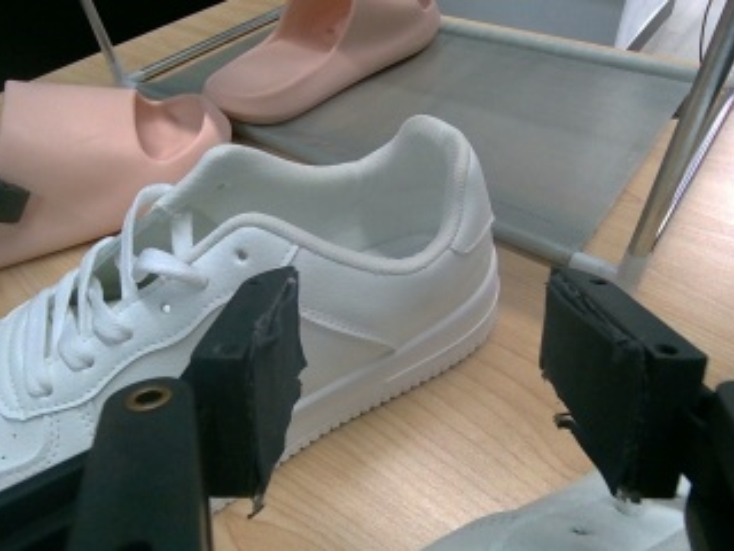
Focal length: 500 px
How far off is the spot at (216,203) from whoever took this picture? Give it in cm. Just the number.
20.2

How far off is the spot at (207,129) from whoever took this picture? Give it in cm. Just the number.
33.2

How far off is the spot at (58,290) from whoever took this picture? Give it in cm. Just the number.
19.0

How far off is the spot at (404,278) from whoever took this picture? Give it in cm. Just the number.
18.5

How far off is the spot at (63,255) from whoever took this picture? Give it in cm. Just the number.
32.4

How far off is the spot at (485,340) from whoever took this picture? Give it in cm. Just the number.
24.8

